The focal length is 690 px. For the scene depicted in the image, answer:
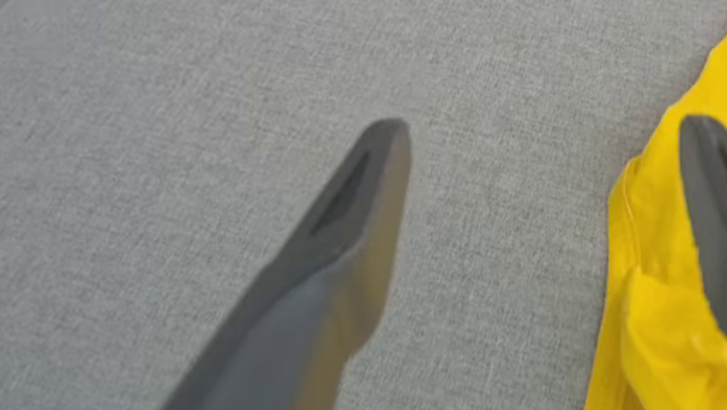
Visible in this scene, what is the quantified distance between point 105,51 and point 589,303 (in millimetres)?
212

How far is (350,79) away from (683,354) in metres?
0.156

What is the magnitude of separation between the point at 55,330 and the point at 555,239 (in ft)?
0.525

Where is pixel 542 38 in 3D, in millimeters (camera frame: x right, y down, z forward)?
(73, -69, 274)

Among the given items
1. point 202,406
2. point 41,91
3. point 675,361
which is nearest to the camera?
point 202,406

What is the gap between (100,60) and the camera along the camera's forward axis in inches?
11.55

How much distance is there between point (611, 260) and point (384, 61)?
0.118 metres

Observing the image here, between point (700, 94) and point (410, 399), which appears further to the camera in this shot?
point (700, 94)

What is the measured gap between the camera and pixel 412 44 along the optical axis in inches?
10.94

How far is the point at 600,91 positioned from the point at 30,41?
0.767 ft

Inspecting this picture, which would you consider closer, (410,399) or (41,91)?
(410,399)

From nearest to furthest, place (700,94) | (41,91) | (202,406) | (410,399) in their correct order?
(202,406) < (410,399) < (700,94) < (41,91)

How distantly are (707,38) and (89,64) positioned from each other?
0.835 ft

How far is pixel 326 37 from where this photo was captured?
284mm

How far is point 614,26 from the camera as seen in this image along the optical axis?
27.4 cm

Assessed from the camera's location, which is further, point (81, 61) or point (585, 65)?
point (81, 61)

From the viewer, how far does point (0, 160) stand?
27.6cm

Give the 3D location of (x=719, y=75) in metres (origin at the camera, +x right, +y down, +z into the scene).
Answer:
(0.138, -0.049, 0.247)

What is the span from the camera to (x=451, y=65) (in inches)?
10.68

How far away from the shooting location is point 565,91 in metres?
0.261

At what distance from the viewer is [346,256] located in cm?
8.3

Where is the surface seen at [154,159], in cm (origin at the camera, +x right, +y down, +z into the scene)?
(-7.3, -1.8, 26.6)

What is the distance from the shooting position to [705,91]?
244mm
